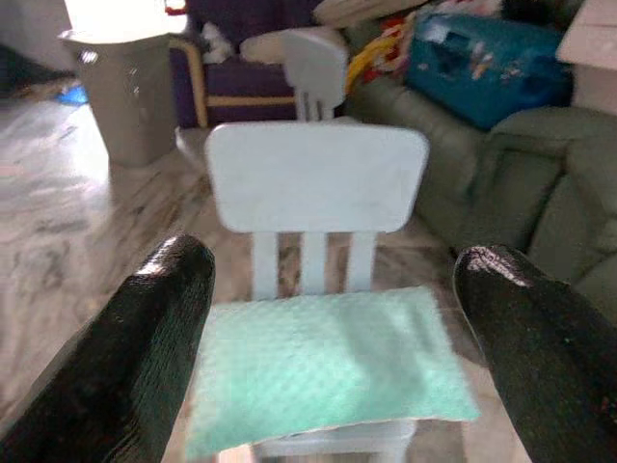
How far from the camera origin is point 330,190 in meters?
0.67

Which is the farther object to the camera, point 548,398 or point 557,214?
point 557,214

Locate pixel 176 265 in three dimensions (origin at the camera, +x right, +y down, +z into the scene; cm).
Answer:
(-3.0, 0.7, 8.6)

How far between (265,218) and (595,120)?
0.80 m

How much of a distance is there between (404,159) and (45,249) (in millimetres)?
1225

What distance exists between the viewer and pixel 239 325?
24.64 inches

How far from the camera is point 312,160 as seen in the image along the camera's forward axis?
64.7 centimetres

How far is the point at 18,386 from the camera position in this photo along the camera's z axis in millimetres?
909

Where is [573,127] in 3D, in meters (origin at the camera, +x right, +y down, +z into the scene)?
(0.583, -0.234, 0.872)

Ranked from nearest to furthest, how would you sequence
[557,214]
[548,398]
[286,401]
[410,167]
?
[548,398] → [286,401] → [410,167] → [557,214]

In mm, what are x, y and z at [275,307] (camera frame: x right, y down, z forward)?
(-63, 127, 664)

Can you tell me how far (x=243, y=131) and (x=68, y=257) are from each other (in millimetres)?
967

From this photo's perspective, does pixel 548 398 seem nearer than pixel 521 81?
Yes

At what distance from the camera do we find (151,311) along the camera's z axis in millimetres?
69

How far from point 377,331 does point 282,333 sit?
15.0 centimetres

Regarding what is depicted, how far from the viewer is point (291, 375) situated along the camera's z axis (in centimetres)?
55.1

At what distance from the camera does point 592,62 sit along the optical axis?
0.90 metres

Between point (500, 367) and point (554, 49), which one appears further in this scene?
point (554, 49)

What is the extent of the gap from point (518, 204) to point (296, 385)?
769 millimetres

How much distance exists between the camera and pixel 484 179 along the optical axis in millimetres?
1093

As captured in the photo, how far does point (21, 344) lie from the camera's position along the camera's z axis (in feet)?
3.26

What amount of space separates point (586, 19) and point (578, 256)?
56.3 cm

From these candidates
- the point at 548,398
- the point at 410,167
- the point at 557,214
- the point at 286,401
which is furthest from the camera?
the point at 557,214
